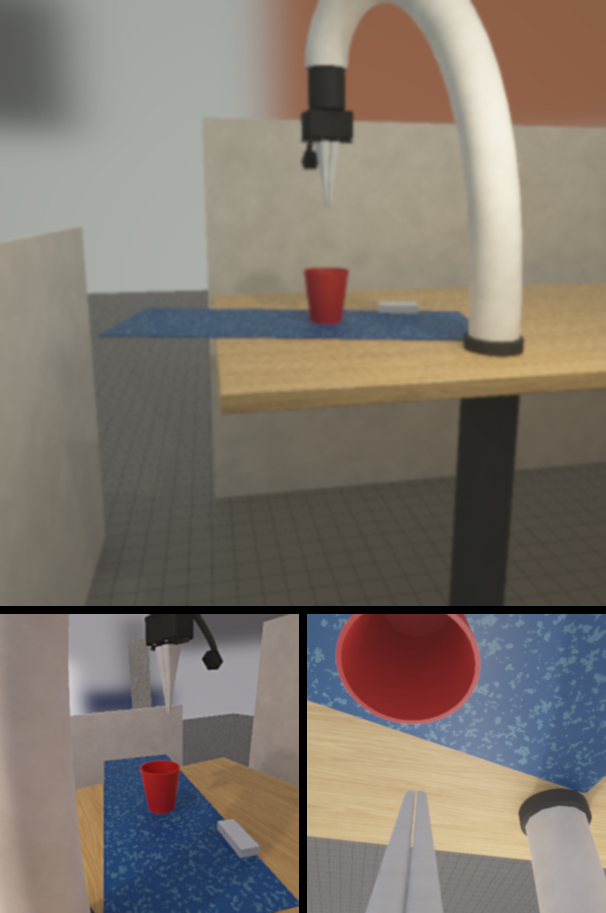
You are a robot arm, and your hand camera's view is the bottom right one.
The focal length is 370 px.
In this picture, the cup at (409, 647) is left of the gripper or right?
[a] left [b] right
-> [a]
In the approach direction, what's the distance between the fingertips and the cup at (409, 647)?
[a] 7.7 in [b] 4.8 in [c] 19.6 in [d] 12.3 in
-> [a]
